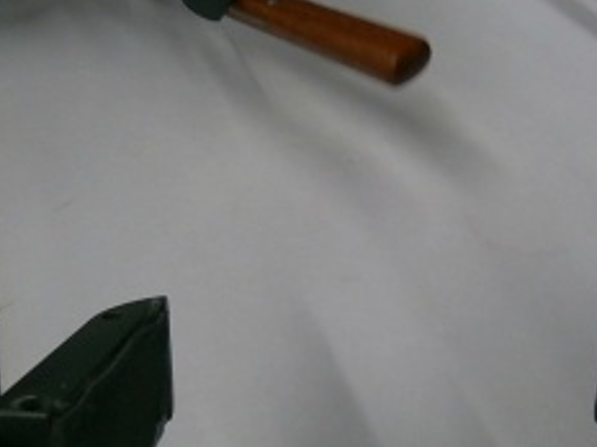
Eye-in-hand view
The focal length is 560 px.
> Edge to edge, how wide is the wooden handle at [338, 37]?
Approximately 1.4 cm.
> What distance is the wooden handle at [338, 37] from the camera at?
Approximately 16.7 cm.
